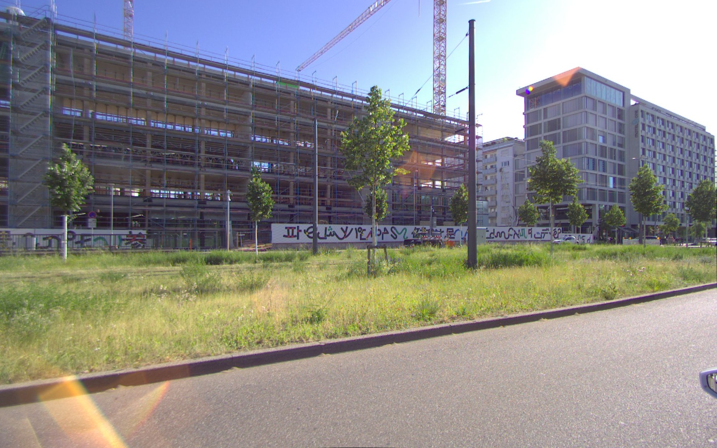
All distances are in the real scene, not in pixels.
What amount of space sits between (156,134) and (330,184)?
23437mm

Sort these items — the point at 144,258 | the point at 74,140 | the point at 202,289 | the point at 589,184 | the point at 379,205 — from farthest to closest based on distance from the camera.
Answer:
the point at 589,184, the point at 74,140, the point at 379,205, the point at 144,258, the point at 202,289

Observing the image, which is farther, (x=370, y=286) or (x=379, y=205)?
(x=379, y=205)

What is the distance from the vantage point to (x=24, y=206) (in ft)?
112

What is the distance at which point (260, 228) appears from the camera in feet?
172

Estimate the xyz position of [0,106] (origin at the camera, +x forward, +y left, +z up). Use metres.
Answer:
(32.60, 31.94, 10.24)

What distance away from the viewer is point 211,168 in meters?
41.0

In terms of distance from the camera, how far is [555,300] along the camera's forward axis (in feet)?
23.1

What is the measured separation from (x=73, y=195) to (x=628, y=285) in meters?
24.8

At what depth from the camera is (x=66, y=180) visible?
64.8 ft

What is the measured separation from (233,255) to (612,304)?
1704 cm

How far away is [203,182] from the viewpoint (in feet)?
153

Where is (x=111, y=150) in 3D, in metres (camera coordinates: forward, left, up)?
(37.88, 25.68, 7.55)

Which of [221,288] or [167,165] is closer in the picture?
[221,288]

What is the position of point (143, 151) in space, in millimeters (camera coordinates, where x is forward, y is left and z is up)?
(46162, 27303, 9034)

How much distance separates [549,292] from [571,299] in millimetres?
613

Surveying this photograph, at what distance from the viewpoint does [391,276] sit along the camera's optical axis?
31.0 feet

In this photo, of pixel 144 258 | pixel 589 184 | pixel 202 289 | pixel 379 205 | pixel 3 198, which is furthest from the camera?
pixel 589 184

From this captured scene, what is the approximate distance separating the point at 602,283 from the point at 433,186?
176 feet

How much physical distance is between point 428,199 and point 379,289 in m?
53.5

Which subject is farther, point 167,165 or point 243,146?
point 243,146

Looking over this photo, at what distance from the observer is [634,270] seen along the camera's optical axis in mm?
11232

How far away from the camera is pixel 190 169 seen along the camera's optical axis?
40453 mm
